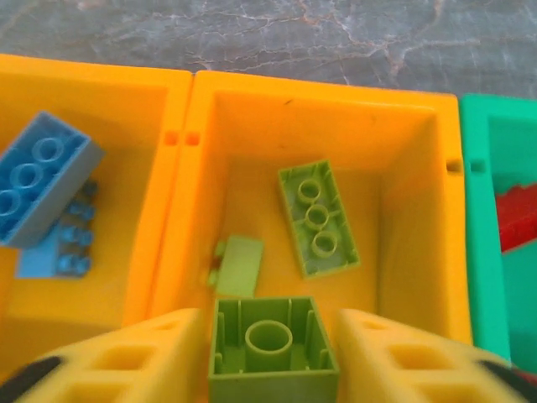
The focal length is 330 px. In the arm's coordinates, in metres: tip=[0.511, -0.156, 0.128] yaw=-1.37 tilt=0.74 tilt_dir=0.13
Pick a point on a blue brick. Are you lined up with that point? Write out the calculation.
Blue brick: at (51, 159)
Where the gripper would land if lowered straight down: (268, 323)
Error right in the picture: about -0.103 m
Error up in the picture: about 0.074 m
Picture right, in the arm's axes = (cos(yaw), sin(yaw)) = (cos(-1.37), sin(-1.37)) = (0.199, -0.980)
Picture up, in the arm's axes = (-sin(yaw), cos(yaw)) = (0.980, 0.199)
Move = error right * picture right + error up * picture up = -0.103 * (0.199, -0.980) + 0.074 * (0.980, 0.199) = (0.052, 0.116) m
Goal = tip + move = (0.511, -0.156) + (0.052, 0.116) = (0.563, -0.040) m
Distance to move = sqrt(0.052^2 + 0.116^2) = 0.127 m
Lined up (within 0.02 m)? 0.127 >= 0.02, so no
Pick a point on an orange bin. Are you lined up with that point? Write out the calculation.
Orange bin: at (390, 143)
Where the gripper would land if lowered straight down: (268, 323)
Error right in the picture: about 0.068 m
Error up in the picture: about 0.084 m
Picture right, in the arm's axes = (cos(yaw), sin(yaw)) = (cos(-1.37), sin(-1.37)) = (0.199, -0.980)
Picture up, in the arm's axes = (-sin(yaw), cos(yaw)) = (0.980, 0.199)
Move = error right * picture right + error up * picture up = 0.068 * (0.199, -0.980) + 0.084 * (0.980, 0.199) = (0.096, -0.050) m
Goal = tip + move = (0.511, -0.156) + (0.096, -0.050) = (0.607, -0.206) m
Distance to move = sqrt(0.096^2 + (-0.050)^2) = 0.108 m
Lined up (within 0.02 m)? 0.108 >= 0.02, so no
